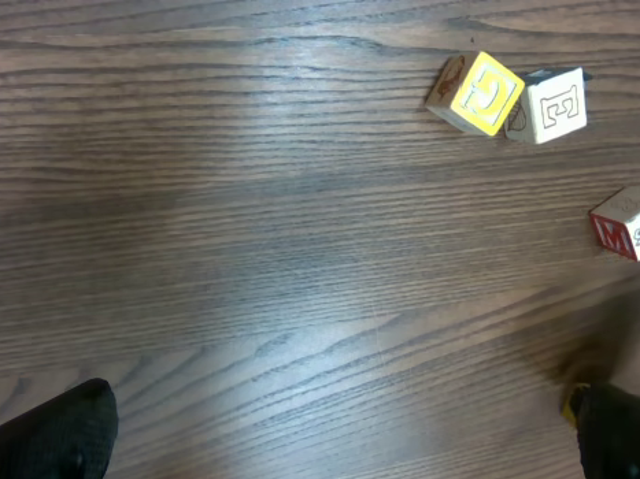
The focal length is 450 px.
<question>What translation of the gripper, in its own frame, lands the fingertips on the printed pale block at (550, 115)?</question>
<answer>Right: 106 millimetres, up: 34 millimetres, forward: 158 millimetres.</answer>
